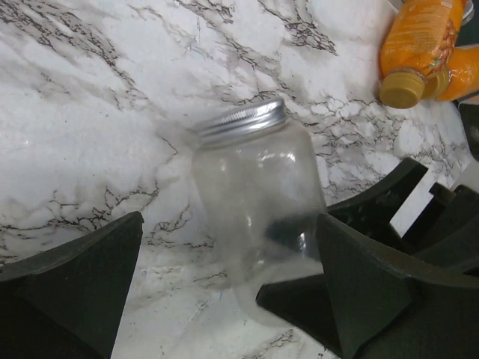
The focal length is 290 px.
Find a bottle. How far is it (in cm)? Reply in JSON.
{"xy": [420, 43], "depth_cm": 28.9}
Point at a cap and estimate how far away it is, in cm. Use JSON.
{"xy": [438, 84], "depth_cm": 33.5}
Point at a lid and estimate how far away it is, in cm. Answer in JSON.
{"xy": [243, 120], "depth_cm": 18.6}
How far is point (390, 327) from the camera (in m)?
0.076
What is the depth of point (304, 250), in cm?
20.7
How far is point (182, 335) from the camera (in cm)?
19.4
